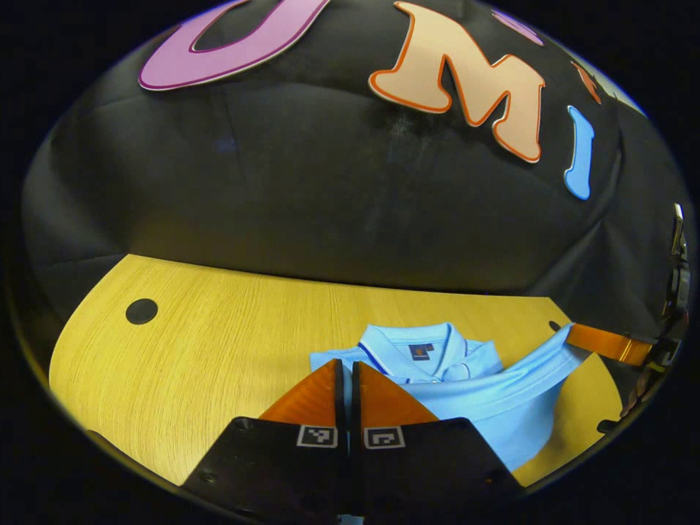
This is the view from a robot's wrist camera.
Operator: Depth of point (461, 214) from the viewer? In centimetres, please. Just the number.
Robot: 32
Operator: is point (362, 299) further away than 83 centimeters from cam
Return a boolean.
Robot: False
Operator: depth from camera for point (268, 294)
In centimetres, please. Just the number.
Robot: 32
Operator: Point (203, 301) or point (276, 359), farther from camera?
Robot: point (203, 301)
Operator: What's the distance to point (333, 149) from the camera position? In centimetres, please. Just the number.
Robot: 24
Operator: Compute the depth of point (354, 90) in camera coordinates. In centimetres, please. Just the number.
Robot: 19
